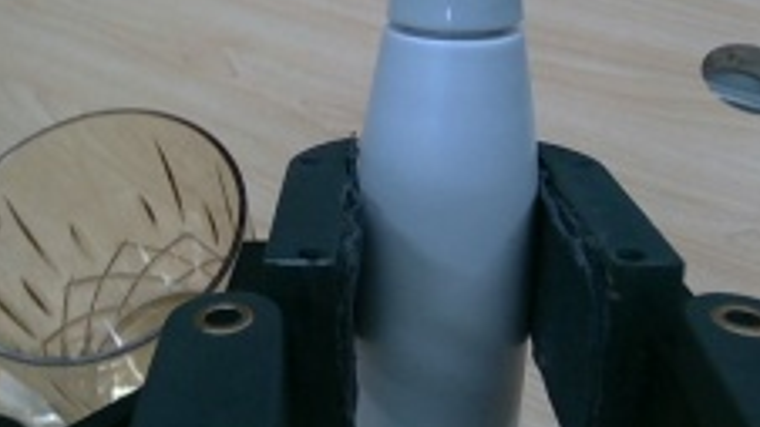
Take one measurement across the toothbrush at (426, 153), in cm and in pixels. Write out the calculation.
Actual size ≈ 2.1 cm
Edges: (358, 152), (536, 156)
Size in pixels = √((536 − 358)² + (156 − 152)²) = 178 px
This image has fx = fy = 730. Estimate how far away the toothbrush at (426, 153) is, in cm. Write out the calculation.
Depth = focal length × actual size / size in pixels = 730 × 2.1 / 178 = 8.6 cm
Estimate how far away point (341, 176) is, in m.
0.091
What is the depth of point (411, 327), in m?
0.090
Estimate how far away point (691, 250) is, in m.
0.294
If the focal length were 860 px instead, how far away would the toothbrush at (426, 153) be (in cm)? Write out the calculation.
Depth = focal length × actual size / size in pixels = 860 × 2.1 / 178 = 10.1 cm
